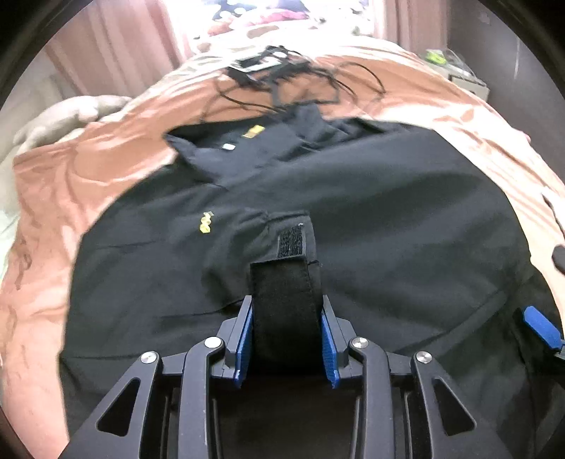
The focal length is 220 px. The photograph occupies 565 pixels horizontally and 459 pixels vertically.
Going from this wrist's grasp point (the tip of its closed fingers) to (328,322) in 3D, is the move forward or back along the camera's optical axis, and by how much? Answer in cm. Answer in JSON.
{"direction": "back", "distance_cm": 3.8}

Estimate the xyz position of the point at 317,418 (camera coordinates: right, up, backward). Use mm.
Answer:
(21, -106, -100)

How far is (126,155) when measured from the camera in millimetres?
350

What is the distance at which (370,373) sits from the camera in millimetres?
59

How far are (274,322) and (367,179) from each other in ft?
0.491

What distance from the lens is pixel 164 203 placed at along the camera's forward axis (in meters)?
0.234

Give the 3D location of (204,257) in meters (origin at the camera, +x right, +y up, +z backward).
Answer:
(-0.070, -0.011, -0.186)

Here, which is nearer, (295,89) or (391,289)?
(391,289)

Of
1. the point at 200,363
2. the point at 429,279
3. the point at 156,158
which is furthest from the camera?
the point at 156,158

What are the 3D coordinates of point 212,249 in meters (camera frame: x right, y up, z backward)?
(-0.063, -0.004, -0.187)

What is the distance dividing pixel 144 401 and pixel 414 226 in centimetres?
19.5

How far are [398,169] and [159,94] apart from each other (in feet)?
1.908

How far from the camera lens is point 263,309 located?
9.8 cm

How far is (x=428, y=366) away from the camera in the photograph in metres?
0.056

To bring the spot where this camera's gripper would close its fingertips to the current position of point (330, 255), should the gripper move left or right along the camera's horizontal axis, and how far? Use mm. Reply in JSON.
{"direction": "right", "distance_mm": 37}

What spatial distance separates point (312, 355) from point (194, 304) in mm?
112

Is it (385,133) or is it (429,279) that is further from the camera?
(385,133)

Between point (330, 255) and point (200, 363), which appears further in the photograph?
point (330, 255)

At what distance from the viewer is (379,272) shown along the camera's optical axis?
14.9 centimetres

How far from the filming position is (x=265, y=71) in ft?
1.066

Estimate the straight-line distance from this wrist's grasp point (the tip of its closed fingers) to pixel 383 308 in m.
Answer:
0.069

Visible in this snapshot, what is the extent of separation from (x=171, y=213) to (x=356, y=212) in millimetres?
200

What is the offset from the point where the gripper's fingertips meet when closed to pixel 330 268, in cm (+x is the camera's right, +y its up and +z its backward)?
(3.6, 1.7, -2.8)

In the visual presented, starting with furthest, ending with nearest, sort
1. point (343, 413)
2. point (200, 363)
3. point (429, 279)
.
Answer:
point (429, 279) → point (343, 413) → point (200, 363)

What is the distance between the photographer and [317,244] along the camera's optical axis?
17.1 centimetres

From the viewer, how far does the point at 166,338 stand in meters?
0.146

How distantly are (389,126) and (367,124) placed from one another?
0.036 meters
